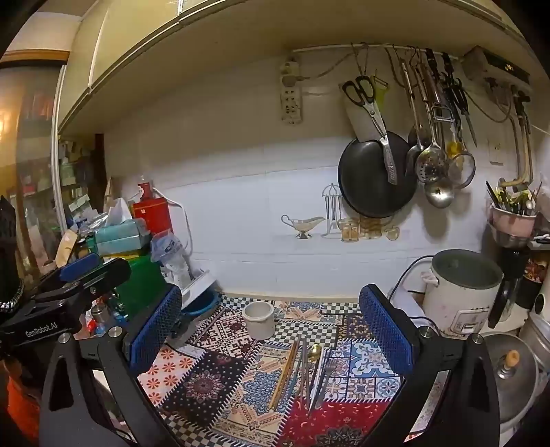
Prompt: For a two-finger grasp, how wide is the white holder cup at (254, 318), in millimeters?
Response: Approximately 81 millimeters.

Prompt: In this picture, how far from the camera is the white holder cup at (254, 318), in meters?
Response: It's about 0.542 meters away.

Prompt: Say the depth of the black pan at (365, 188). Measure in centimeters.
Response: 49.5 centimeters from the camera.

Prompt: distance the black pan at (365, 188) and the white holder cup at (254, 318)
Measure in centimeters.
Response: Looks like 45.3 centimeters.

